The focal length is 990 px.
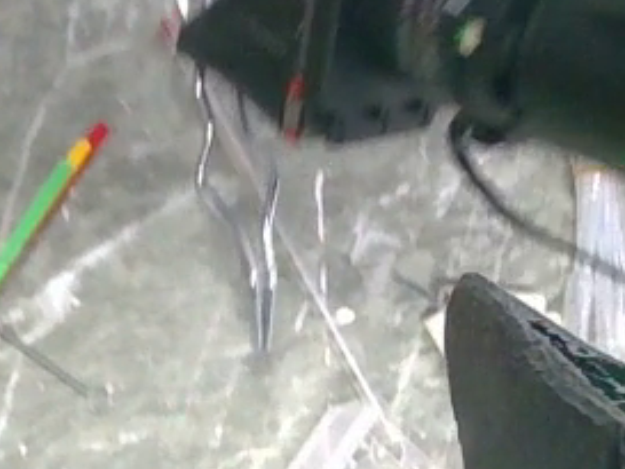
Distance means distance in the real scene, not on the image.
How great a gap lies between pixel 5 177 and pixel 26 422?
0.093 metres

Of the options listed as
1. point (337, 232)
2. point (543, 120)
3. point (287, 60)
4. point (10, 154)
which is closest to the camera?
point (543, 120)

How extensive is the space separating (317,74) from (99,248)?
0.138 meters

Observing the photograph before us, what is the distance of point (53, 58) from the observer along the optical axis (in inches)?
15.45

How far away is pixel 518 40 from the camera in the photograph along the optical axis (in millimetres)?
252

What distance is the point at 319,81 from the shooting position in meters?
0.291

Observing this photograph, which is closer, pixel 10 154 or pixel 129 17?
pixel 10 154

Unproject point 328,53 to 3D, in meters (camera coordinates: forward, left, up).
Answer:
(0.287, -0.004, 0.053)

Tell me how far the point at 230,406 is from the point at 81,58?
0.153 m

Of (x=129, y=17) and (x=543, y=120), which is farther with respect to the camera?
(x=129, y=17)

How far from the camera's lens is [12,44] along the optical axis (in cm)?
38.6

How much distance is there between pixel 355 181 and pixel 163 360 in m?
0.118

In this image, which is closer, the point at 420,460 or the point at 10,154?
the point at 10,154

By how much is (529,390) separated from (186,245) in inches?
11.96

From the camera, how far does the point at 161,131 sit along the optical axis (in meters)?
0.406

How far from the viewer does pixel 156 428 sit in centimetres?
38.3

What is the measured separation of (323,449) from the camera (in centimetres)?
41.1

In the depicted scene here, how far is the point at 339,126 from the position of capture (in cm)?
30.5

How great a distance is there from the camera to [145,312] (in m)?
0.390

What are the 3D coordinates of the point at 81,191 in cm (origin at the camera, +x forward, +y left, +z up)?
(38.7, 9.2, 1.7)

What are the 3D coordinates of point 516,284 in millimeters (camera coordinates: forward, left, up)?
(466, -93, -23)

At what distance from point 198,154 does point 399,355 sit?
12.3 cm

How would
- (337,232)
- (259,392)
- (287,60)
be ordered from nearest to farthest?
(287,60) < (259,392) < (337,232)
